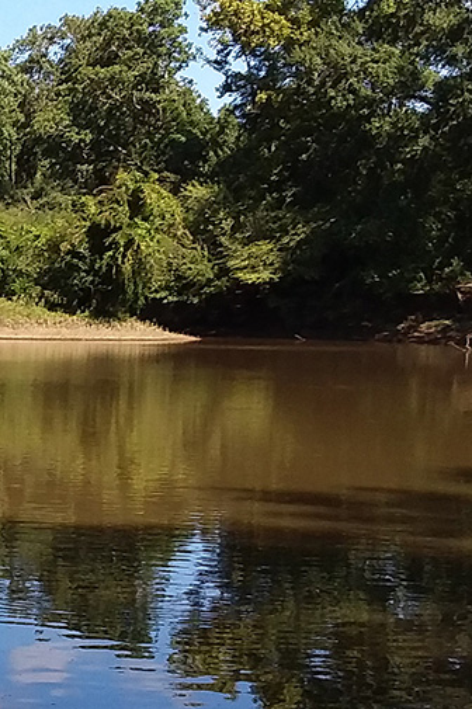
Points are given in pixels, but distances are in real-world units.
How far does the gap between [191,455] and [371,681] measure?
11.5 m

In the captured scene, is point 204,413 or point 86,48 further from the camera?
point 86,48

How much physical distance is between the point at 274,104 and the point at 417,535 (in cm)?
5233

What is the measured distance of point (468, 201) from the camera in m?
61.7

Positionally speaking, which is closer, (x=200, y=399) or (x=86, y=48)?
(x=200, y=399)

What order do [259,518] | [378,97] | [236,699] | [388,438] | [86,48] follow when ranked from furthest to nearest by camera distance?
1. [86,48]
2. [378,97]
3. [388,438]
4. [259,518]
5. [236,699]

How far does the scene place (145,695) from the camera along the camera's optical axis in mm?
8471

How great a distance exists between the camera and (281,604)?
36.3ft

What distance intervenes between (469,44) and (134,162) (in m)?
20.6

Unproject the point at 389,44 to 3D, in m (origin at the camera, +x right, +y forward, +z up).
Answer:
(5.87, 61.95, 11.81)

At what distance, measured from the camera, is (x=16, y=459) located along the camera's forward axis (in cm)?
1900

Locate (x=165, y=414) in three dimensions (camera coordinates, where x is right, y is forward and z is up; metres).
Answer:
(-1.16, 26.20, -0.99)

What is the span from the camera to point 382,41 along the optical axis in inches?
2448

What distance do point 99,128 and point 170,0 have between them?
21.6 feet

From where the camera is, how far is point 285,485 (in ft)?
58.3

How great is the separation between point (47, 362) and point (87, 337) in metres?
15.7

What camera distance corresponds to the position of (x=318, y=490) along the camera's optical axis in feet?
57.1

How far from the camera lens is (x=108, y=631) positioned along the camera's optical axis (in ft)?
33.1

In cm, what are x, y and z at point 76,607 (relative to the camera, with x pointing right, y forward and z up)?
(-107, 1071, -169)

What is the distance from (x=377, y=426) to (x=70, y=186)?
2086 inches

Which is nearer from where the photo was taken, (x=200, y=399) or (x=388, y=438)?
(x=388, y=438)

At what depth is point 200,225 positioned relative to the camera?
2604 inches

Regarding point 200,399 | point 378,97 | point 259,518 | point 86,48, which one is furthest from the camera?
point 86,48
